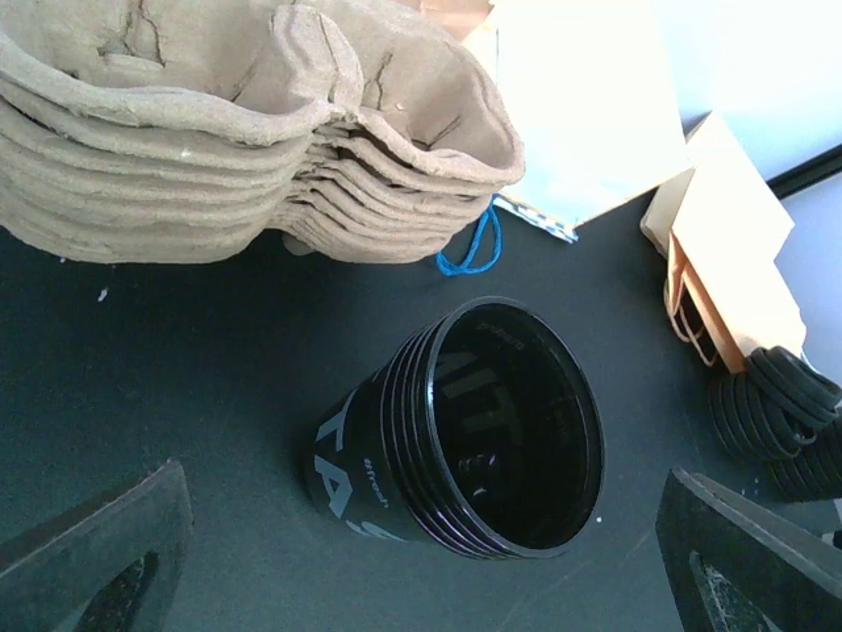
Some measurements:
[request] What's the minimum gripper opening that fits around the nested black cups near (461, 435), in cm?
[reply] The nested black cups near (461, 435): about 10.1 centimeters.
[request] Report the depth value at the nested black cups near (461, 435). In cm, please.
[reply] Roughly 24.3 centimeters.
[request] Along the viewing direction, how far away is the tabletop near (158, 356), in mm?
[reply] Its depth is about 220 millimeters.
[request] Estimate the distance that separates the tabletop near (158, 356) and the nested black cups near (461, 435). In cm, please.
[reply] Around 13.9 centimeters.
